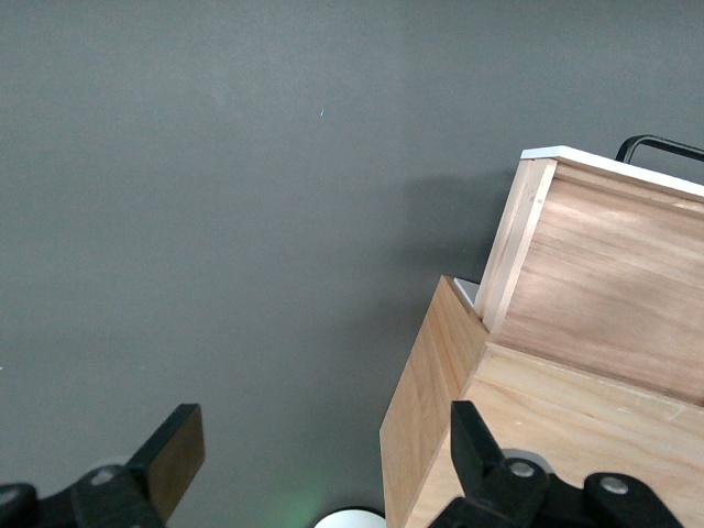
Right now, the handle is 40.7cm from the gripper tips.
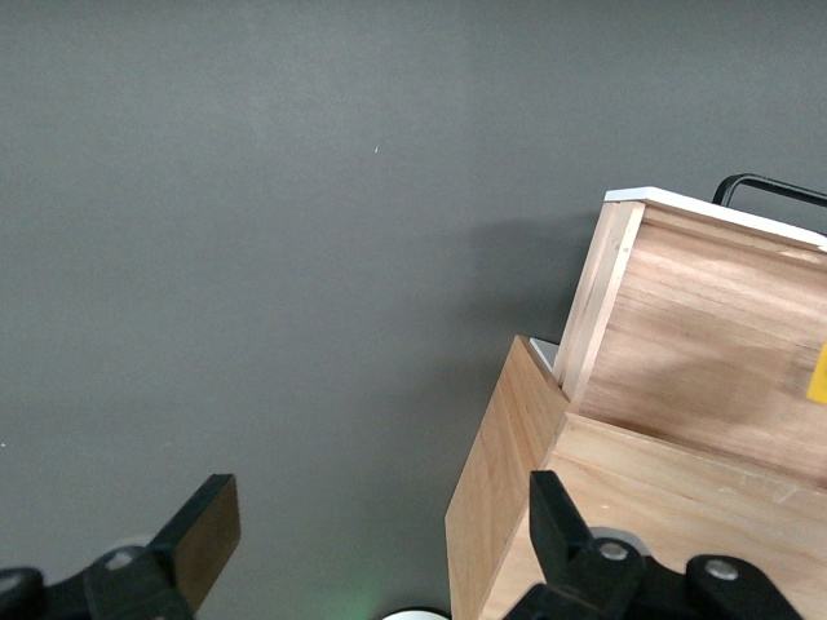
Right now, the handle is 39.8cm from the gripper tips.
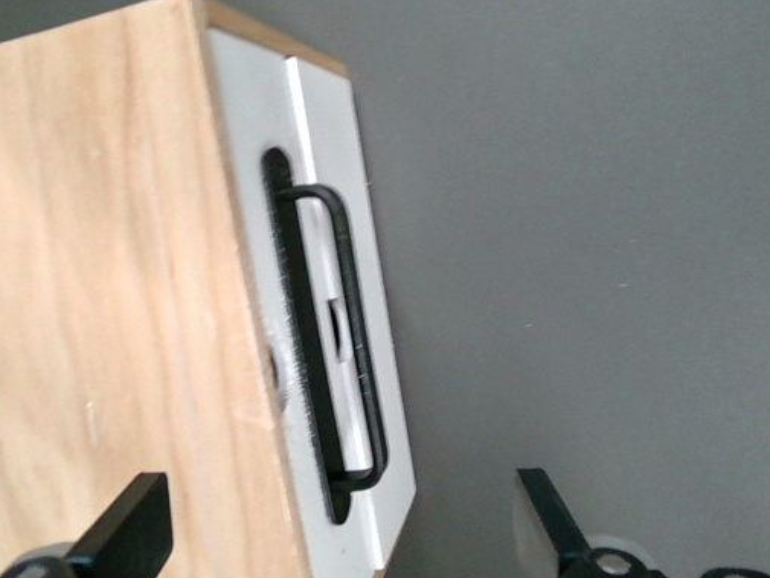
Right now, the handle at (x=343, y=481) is 16.6cm from the gripper tips.
